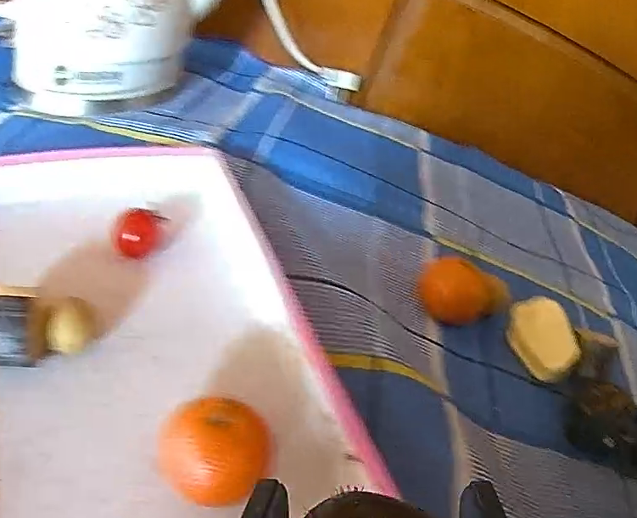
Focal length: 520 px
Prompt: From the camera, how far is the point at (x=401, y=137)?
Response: 50.2 cm.

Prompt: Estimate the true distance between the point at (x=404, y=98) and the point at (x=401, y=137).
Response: 7.9 cm.

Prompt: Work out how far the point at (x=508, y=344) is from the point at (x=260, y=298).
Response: 16.4 cm.

